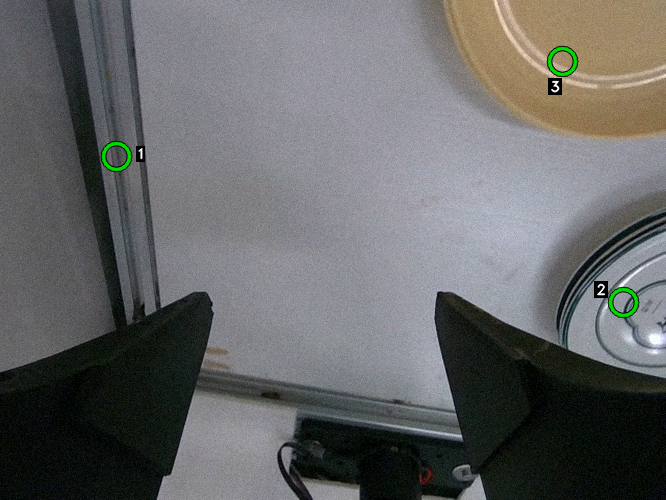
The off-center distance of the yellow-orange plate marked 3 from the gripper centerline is 5.3 inches right.
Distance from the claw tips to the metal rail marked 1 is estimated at 10.7 inches.
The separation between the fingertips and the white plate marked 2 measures 10.6 inches.
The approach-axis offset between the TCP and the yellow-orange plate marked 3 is 5.8 inches.
